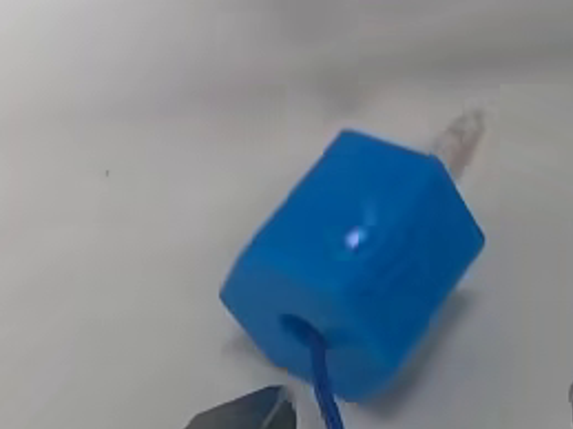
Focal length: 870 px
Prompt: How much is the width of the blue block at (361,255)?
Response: It's about 2.7 cm across.

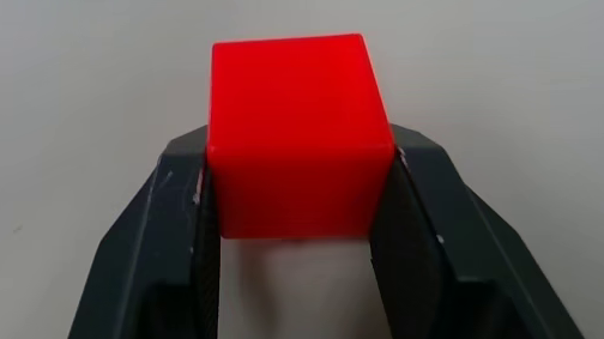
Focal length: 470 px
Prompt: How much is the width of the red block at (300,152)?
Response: It's about 2.9 cm across.

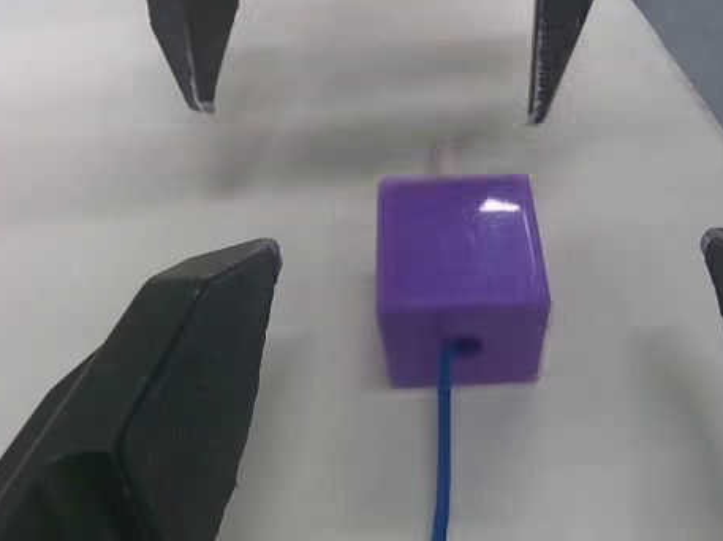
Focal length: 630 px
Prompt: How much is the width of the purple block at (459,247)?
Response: It's about 2.8 cm across.

